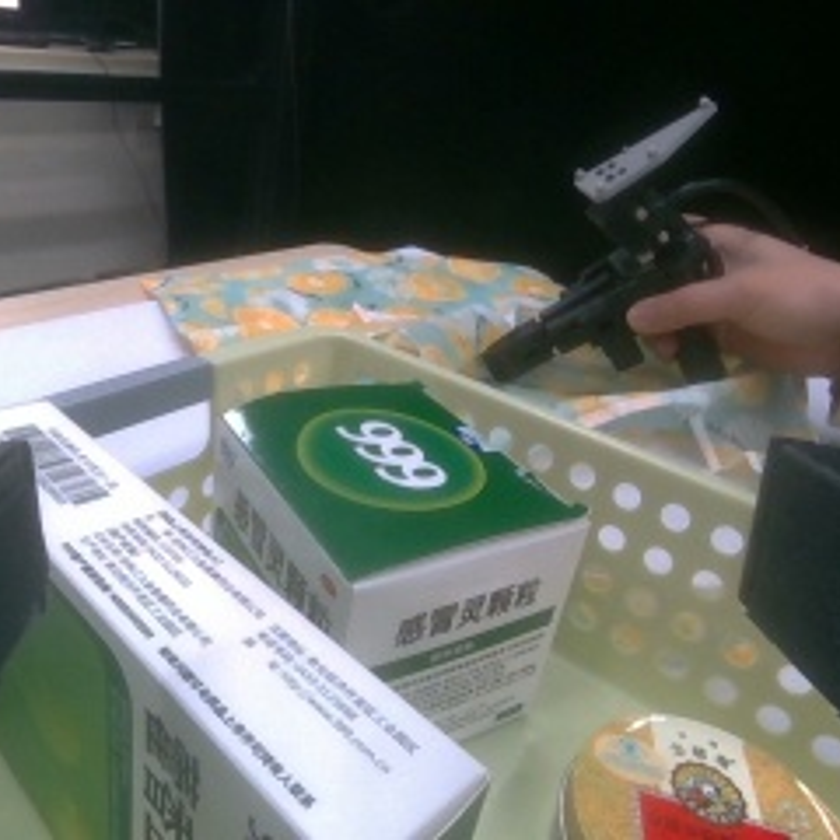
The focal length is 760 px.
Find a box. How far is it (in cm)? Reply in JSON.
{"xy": [407, 537], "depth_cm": 18.5}
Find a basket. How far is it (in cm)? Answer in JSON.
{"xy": [659, 645], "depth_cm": 23.9}
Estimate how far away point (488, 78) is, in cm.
111.3
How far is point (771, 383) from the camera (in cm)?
43.9
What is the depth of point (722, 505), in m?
0.217
